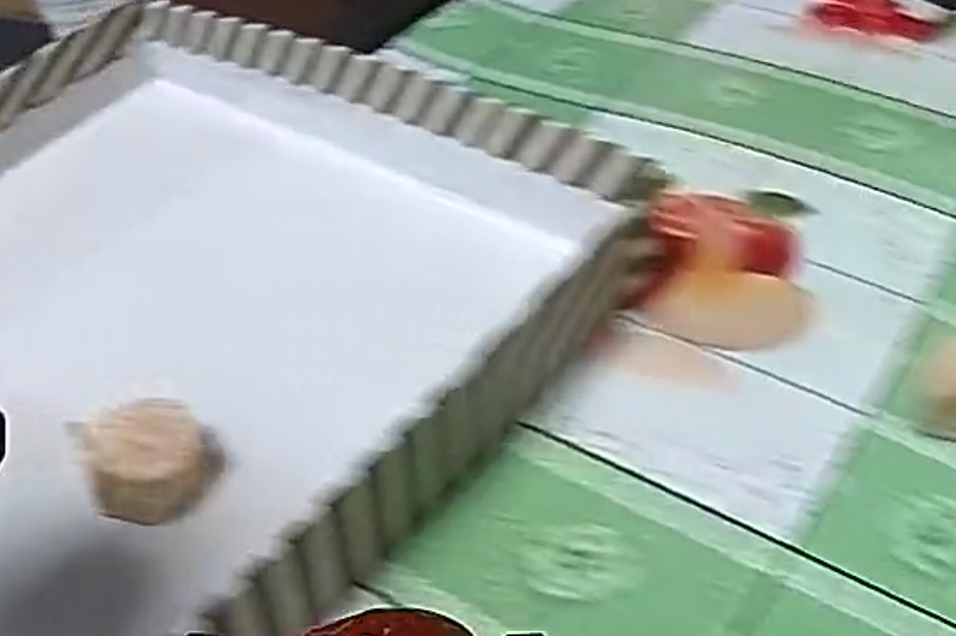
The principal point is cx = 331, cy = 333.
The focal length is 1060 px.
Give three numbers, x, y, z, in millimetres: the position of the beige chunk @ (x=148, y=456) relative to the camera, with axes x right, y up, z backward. -46, -13, -247
